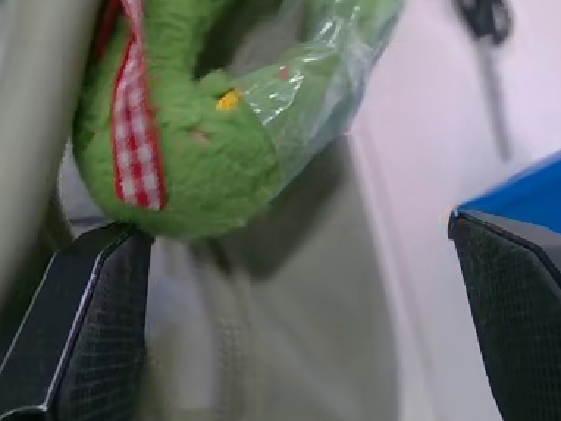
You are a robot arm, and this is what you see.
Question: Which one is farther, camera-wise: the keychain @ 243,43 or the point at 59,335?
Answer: The keychain @ 243,43

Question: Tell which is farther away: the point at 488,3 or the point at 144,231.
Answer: The point at 488,3

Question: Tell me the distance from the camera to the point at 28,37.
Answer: 78 millimetres

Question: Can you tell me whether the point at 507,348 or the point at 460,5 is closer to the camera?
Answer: The point at 507,348

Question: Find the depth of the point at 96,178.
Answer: 87 millimetres

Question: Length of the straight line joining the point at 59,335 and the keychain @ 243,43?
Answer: 68 millimetres

